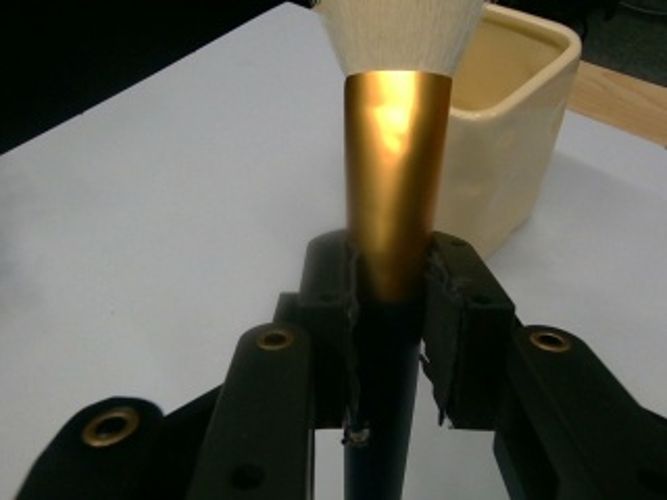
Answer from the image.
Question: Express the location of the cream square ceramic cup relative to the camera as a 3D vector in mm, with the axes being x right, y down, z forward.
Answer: (67, -28, 201)

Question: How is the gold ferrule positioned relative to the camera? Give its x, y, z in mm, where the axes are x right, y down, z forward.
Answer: (10, -27, 81)

